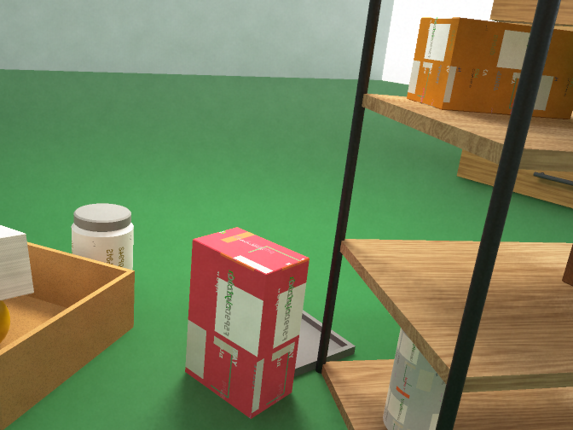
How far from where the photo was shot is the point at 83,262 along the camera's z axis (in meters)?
0.645

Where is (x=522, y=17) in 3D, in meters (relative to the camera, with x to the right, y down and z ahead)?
(0.603, -0.505, 1.401)

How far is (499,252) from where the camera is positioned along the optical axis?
1.882 ft

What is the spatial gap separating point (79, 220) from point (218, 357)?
261 millimetres

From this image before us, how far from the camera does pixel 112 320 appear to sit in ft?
1.993

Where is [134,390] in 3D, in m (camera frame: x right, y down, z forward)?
(-0.153, 0.177, 0.544)

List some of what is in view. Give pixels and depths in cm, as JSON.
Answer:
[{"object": "box", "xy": [245, 317], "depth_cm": 50.2}]

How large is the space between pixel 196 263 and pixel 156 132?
133.1 cm

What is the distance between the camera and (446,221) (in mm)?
1198

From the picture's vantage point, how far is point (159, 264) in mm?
831

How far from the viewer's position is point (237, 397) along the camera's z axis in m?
0.530

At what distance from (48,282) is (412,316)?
469mm

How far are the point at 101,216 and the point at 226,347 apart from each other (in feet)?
0.848

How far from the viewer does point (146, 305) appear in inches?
27.79

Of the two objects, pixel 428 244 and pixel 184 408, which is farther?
pixel 428 244

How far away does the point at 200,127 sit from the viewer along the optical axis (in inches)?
76.92
